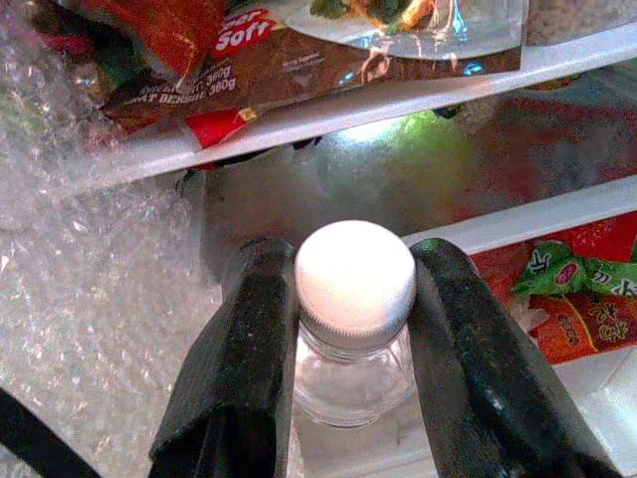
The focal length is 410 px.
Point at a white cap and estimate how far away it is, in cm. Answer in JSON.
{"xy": [354, 268], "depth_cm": 8.9}
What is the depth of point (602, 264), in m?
0.384
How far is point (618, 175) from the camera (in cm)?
35.9
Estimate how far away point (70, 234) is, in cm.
13.5
